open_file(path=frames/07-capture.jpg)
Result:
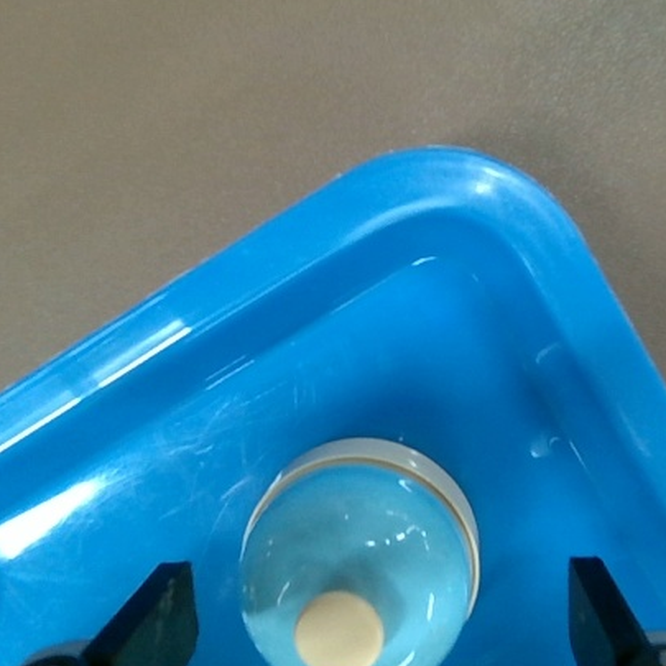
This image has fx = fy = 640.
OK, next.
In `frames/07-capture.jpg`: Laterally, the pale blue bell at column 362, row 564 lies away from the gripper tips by 0.3 cm to the left.
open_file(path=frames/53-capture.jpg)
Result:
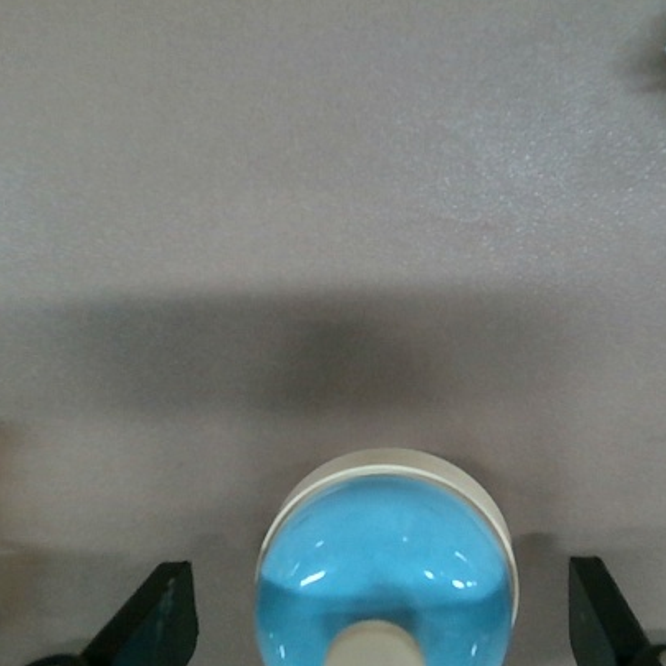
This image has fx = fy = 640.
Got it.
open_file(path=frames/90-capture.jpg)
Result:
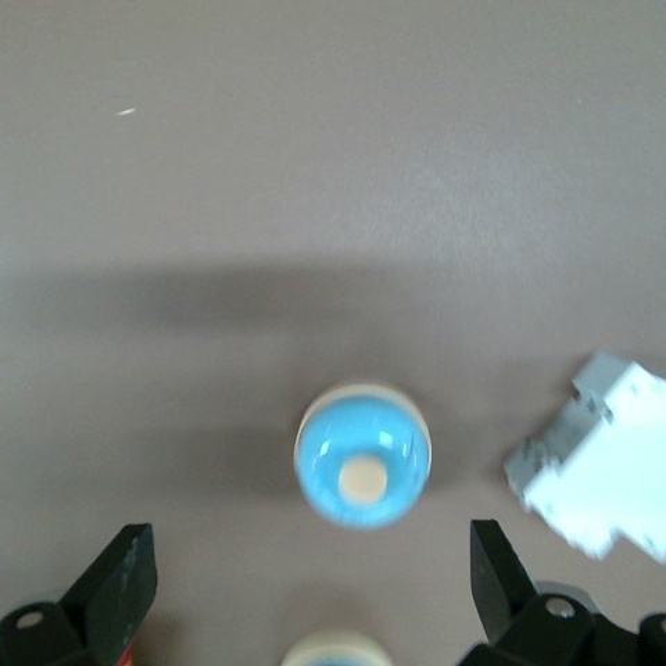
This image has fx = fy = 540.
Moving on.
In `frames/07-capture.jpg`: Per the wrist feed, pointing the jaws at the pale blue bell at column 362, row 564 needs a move up.
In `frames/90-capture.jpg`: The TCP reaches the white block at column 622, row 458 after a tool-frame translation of 12.6 cm to the right, 0.2 cm up and 5.7 cm forward.
